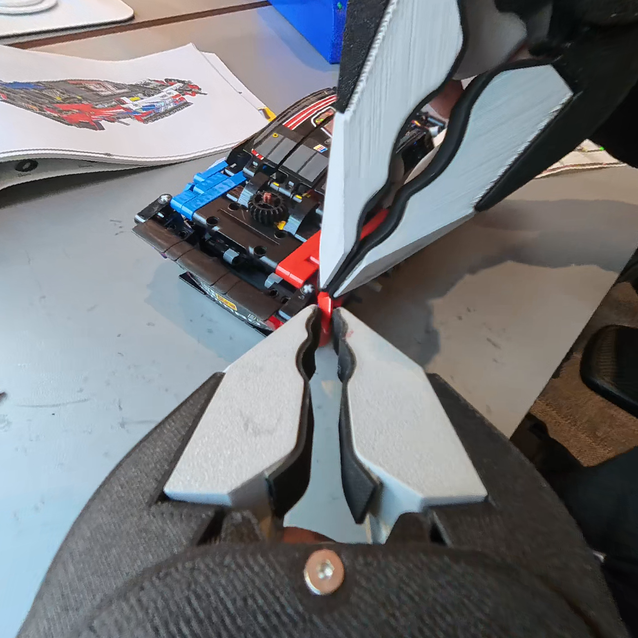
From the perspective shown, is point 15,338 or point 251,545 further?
point 15,338

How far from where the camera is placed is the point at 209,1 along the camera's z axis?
1.687 feet

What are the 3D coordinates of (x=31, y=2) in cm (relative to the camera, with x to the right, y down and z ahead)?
(-33.4, -36.7, 42.4)

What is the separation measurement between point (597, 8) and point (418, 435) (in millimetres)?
124

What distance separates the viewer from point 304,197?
0.611 ft

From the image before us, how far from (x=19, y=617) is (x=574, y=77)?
0.266m

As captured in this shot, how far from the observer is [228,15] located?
1.601ft

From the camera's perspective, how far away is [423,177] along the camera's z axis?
0.122 meters

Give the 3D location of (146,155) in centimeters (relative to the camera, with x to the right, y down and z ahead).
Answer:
(-13.8, -13.0, 28.1)

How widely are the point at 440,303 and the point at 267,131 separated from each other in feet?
0.500

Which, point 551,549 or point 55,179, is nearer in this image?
point 551,549

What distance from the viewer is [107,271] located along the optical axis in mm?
218

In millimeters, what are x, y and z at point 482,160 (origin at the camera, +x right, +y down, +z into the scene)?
(56, -53, 114)

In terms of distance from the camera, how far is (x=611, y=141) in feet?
0.647

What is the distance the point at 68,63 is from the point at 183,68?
105 millimetres

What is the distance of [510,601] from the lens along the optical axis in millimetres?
43

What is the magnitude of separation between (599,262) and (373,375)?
27.5 cm

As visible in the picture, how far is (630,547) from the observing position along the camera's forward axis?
0.423 feet

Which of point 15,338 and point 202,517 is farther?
point 15,338

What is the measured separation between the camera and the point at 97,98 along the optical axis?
0.315m

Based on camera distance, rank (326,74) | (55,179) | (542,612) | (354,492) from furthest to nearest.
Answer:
(326,74)
(55,179)
(354,492)
(542,612)

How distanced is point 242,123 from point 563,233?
1.006 feet

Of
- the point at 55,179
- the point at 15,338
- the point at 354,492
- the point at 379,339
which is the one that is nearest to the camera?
the point at 354,492
